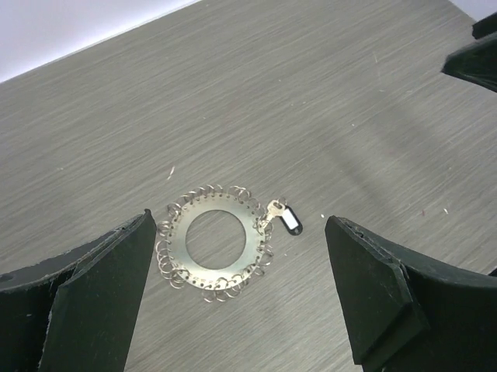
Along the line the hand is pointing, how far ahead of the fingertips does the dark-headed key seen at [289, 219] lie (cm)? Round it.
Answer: 17 cm.
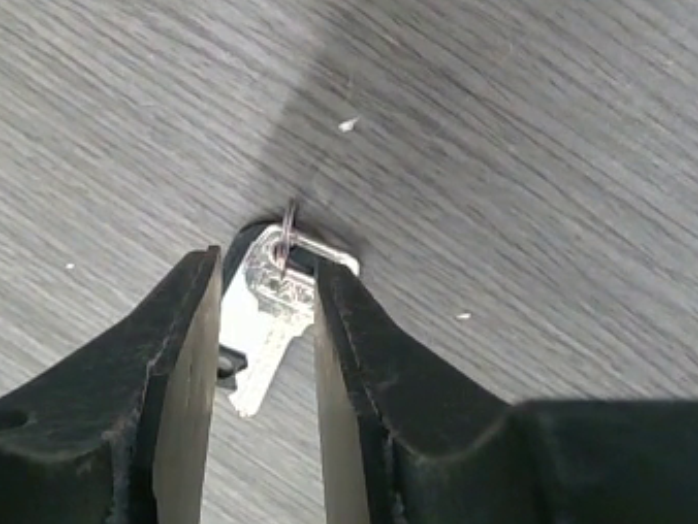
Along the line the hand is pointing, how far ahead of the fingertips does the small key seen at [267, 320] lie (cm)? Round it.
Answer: 1 cm.
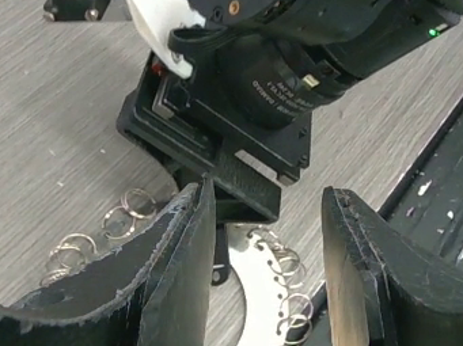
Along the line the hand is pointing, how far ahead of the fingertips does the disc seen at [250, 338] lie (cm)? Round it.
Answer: 4 cm.
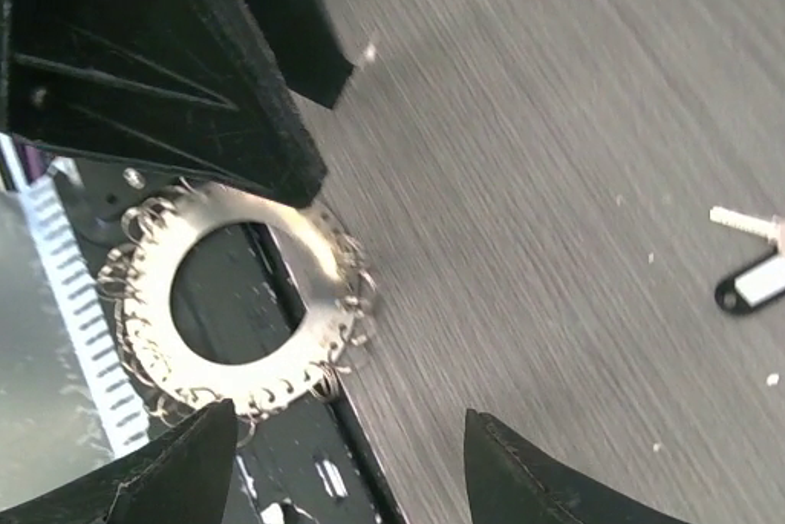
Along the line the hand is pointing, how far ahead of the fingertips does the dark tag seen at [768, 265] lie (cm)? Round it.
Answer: 13 cm.
